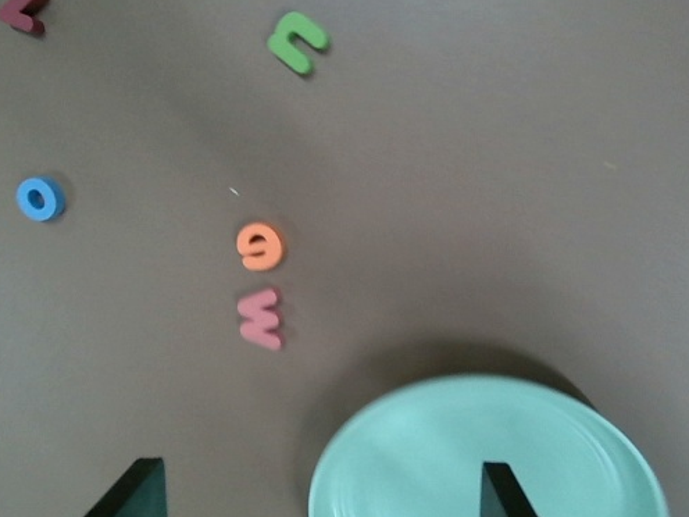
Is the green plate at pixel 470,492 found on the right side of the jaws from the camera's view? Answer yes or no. yes
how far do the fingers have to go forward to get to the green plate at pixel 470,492 Roughly 14.6 cm ahead of the tips.
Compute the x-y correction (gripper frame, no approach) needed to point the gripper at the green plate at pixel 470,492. Move 7.6 cm right and 8.6 cm down.
